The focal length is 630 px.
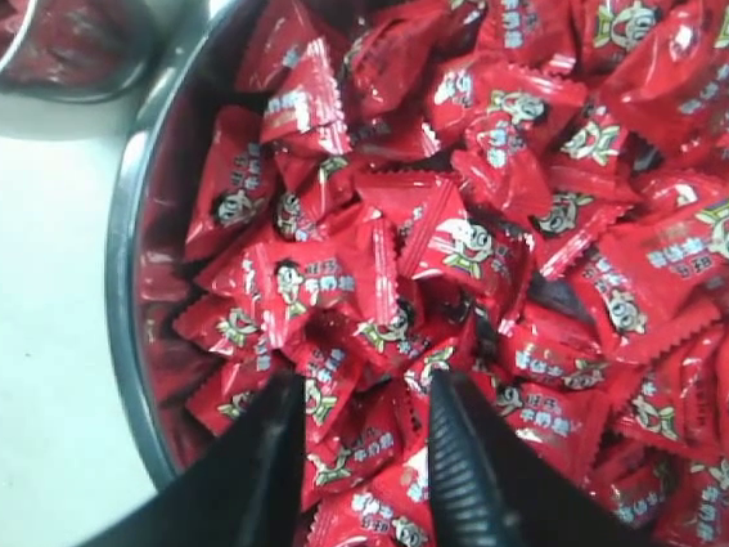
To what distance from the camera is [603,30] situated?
0.502 ft

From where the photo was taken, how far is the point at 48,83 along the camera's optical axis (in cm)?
14.0

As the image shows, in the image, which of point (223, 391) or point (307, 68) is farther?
point (223, 391)

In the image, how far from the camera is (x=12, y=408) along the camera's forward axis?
0.763ft

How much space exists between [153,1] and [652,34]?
12.4 centimetres

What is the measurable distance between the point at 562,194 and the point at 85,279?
0.518 feet

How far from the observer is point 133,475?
0.746 ft

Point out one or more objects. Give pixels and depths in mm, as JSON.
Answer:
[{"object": "cup", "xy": [66, 43], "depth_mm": 136}]

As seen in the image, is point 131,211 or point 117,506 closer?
point 131,211

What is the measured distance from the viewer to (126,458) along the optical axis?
8.94 inches

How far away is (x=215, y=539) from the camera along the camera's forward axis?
67 mm

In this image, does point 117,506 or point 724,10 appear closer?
point 724,10

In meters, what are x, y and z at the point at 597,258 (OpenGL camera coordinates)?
(0.061, 0.004, -0.167)

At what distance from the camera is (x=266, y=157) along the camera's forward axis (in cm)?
17.9

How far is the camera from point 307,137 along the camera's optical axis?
161 millimetres

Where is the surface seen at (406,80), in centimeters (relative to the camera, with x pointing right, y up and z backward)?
(1.1, 5.1, -16.5)

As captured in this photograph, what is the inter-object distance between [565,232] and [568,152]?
2.1 cm

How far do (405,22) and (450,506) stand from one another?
0.120 meters
